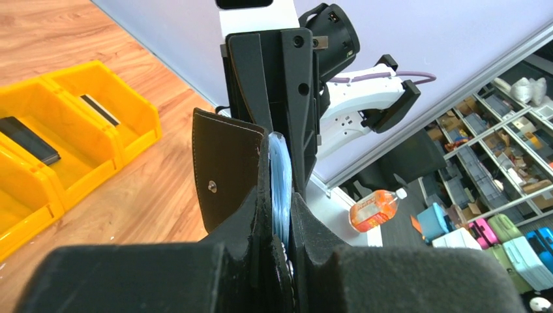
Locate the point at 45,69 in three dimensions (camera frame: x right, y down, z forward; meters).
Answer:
(-0.453, -0.173, 0.534)

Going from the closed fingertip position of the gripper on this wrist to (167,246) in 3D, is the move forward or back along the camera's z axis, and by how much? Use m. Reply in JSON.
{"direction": "back", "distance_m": 0.115}

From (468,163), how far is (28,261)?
17.701 feet

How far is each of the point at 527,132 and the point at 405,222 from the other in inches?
99.26

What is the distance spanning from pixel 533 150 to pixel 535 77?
5.567ft

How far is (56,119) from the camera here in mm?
457

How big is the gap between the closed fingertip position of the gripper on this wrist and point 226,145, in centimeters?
4.7

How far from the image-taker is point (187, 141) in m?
0.680

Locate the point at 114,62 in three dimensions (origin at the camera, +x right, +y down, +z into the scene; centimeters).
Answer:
(-39.8, -23.2, 66.4)

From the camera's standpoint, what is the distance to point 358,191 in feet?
9.142

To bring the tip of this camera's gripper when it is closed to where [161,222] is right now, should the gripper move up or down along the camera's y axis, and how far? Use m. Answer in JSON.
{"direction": "down", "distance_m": 0.097}

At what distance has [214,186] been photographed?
7.08 inches

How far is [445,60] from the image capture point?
2.406ft

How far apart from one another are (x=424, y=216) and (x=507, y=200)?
1.090 metres

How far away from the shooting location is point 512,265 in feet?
10.377

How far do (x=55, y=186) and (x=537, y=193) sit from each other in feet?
15.761

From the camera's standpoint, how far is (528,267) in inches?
119.35

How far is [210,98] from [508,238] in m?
4.149

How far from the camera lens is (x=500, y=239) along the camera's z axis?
353.2 cm

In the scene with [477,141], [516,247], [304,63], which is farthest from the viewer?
[477,141]

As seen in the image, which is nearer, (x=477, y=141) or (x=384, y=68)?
(x=384, y=68)

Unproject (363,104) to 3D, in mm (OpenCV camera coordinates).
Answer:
(128, -87, 440)

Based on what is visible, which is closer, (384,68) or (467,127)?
(384,68)

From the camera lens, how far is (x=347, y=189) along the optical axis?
276.8 centimetres

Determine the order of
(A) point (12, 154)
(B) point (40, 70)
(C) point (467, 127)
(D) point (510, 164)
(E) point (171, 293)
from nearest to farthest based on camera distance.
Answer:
(E) point (171, 293) → (A) point (12, 154) → (B) point (40, 70) → (D) point (510, 164) → (C) point (467, 127)

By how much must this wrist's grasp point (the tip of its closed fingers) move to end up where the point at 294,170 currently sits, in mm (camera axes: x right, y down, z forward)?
(8, -12, 21)
